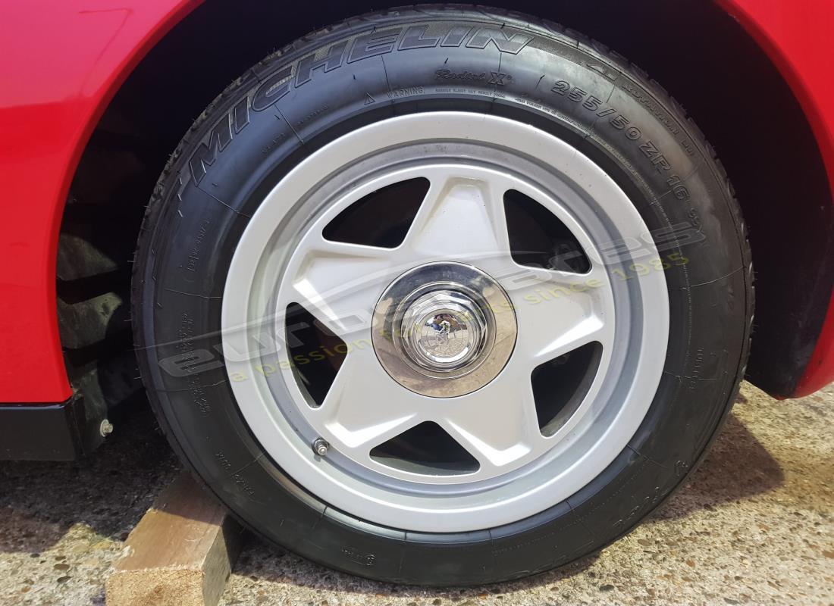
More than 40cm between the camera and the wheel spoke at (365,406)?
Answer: yes
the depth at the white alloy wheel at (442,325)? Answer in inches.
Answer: 25.6in
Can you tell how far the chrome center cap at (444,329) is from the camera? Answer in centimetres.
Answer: 65.2cm
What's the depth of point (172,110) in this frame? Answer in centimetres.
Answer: 80.3cm
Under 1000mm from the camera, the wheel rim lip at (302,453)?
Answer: yes
